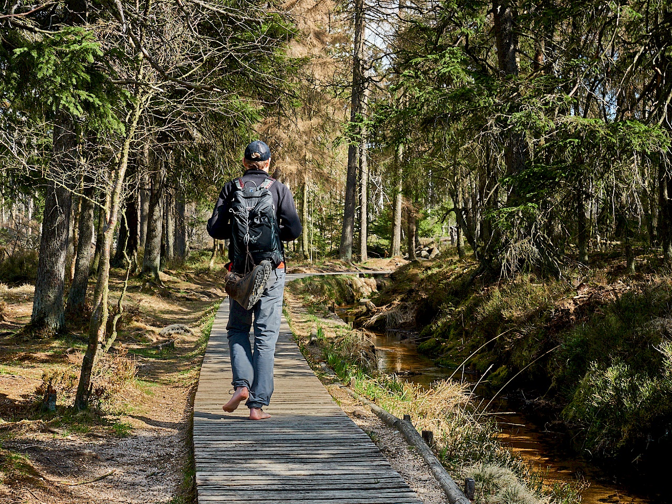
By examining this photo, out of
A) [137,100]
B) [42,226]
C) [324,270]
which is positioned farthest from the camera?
[324,270]

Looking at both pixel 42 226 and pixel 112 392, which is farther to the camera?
pixel 42 226

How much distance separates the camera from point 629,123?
26.7 ft

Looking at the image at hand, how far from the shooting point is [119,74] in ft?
21.5

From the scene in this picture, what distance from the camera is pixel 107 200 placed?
5578mm

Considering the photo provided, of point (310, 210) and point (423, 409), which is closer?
point (423, 409)

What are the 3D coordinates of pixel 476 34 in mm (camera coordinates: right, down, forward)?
(3196, -4953, 12695)

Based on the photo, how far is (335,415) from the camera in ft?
17.8

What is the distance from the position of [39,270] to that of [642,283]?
10.3m

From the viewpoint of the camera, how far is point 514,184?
9.41 meters

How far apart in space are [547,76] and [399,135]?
3051 mm

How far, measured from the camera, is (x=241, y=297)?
15.2 feet

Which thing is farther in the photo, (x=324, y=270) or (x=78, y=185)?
(x=324, y=270)

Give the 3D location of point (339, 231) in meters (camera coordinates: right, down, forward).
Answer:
(0.26, -1.58, 42.41)

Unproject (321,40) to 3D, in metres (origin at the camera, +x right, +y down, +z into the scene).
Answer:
(-0.54, -7.87, 20.78)

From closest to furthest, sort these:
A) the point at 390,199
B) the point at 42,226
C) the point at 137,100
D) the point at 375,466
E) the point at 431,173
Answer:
the point at 375,466 → the point at 137,100 → the point at 42,226 → the point at 431,173 → the point at 390,199

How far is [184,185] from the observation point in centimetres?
1384

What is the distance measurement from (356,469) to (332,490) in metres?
0.44

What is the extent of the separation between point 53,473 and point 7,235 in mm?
22681

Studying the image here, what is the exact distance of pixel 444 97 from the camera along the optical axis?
10.2 metres

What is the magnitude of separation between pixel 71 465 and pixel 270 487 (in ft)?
5.39

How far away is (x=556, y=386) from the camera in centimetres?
898

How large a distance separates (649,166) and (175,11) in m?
7.49
